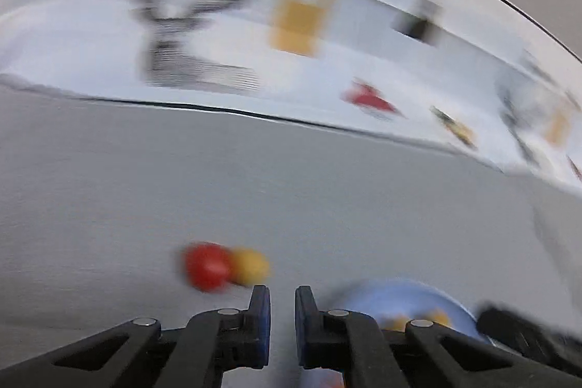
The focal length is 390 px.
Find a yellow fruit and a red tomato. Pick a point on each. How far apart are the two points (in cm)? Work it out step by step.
Yellow fruit: at (249, 265), depth ≈ 25.9 cm
Red tomato: at (206, 263), depth ≈ 24.5 cm
Offset in the image plane ≈ 2.7 cm
Depth offset = 25.9 − 24.5 = 1.4 cm
Straight-line distance = √(offset in the image plane² + depth offset²) = √(2.7² + 1.4²) = 3.0 cm
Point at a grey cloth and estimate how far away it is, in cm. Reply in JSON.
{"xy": [37, 223], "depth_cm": 22.2}
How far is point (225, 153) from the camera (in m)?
0.326
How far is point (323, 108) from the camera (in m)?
0.414
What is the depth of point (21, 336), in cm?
17.9
